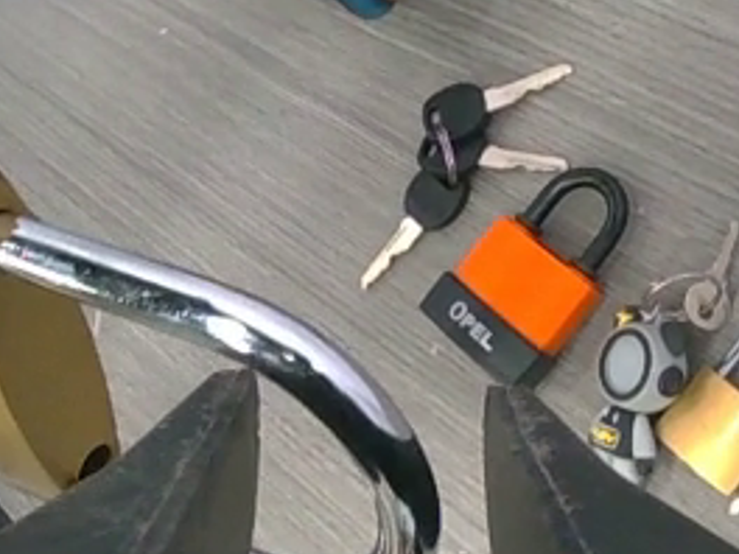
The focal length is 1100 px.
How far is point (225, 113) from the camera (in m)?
0.45
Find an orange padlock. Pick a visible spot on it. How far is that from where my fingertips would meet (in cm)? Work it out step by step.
Where the fingertips would meet: at (364, 414), depth ~ 14.9 cm
Orange padlock: at (513, 303), depth ~ 34.4 cm
Forward = object depth - fingertip depth = 34.4 - 14.9 = 19.5 cm
Right of the fingertips ~ 4.3 cm
Down from the fingertips ~ -1.1 cm
Total distance = sqrt(forward**2 + right**2 + down**2) = sqrt(19.5**2 + 4.3**2 + (-1.1)**2) = 20.0 cm
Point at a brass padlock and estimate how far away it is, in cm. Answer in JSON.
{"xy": [720, 435], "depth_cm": 31.1}
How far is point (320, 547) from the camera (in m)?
0.39
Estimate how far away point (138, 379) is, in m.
0.45
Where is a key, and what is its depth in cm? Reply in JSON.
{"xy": [432, 200], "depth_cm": 38.5}
